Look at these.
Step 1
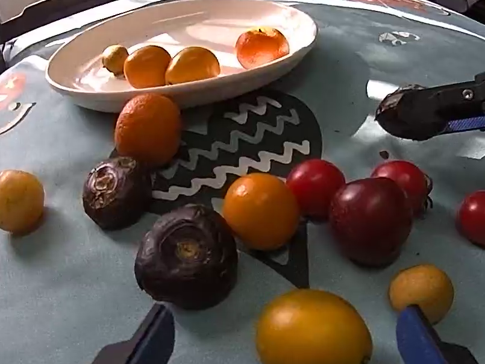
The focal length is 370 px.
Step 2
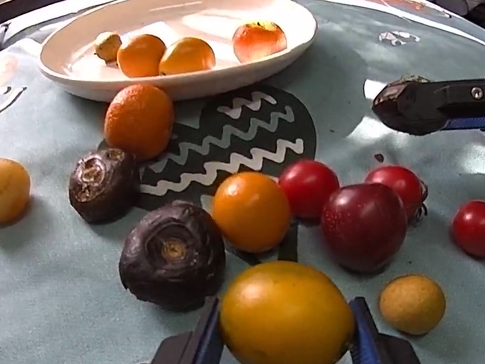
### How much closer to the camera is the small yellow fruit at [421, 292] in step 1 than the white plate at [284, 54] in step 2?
10.4 cm.

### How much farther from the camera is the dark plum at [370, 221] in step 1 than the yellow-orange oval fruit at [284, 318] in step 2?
5.8 cm.

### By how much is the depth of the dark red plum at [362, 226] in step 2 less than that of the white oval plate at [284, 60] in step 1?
10.1 cm.

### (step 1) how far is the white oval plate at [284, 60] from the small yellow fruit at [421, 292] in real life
18.8 cm.

